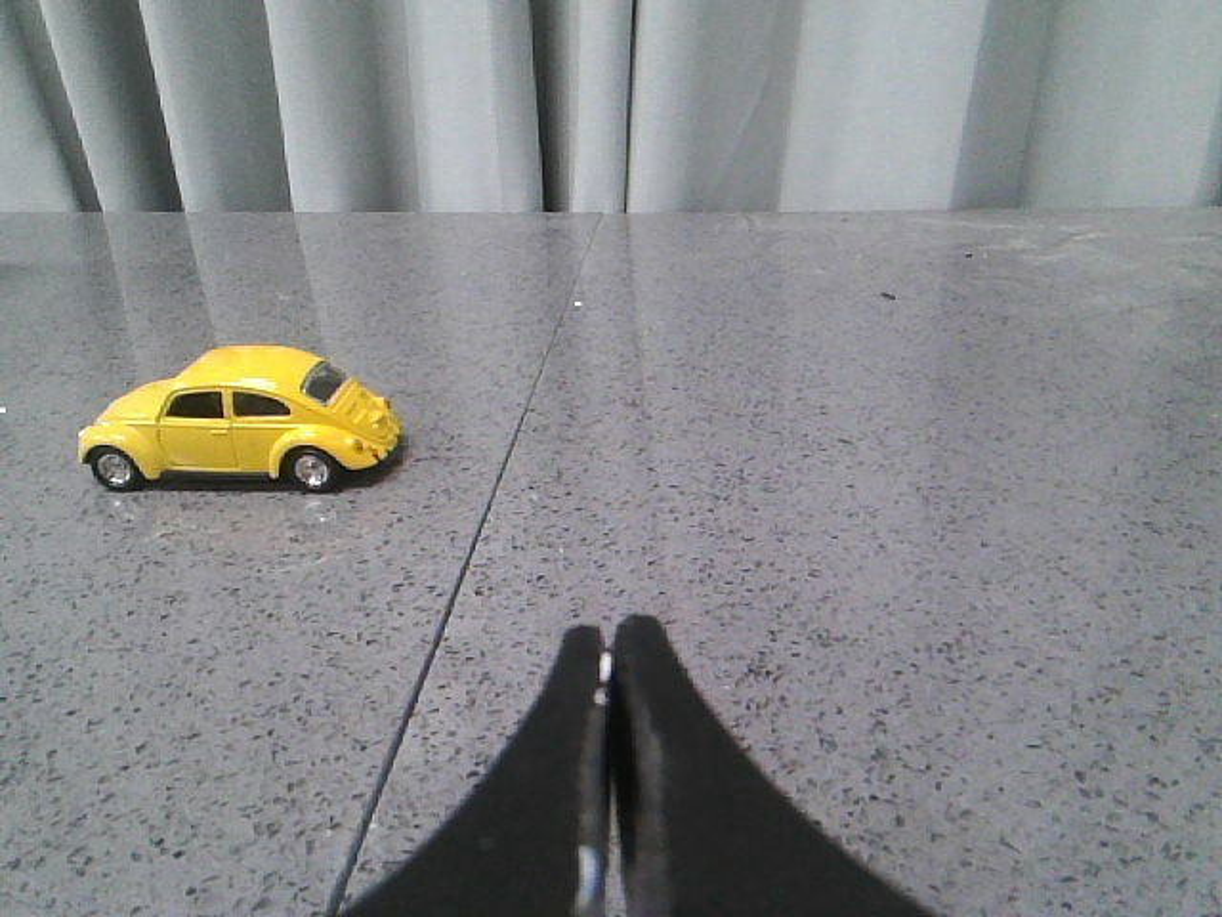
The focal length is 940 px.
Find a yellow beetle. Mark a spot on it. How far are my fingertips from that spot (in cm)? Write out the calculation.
Where the fingertips would meet: pixel (629, 694), depth ≈ 11.7 cm
Yellow beetle: pixel (252, 409), depth ≈ 31.5 cm
Ahead = object depth - fingertip depth = 31.5 - 11.7 = 19.8 cm
Right of the fingertips ≈ -12.0 cm
Down from the fingertips ≈ -4.1 cm
Distance = sqrt(ahead^2 + right^2 + down^2) = sqrt(19.8^2 + (-12.0)^2 + (-4.1)^2) = 23.5 cm
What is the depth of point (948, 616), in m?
0.25
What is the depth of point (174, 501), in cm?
31.8
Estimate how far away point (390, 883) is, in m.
0.07
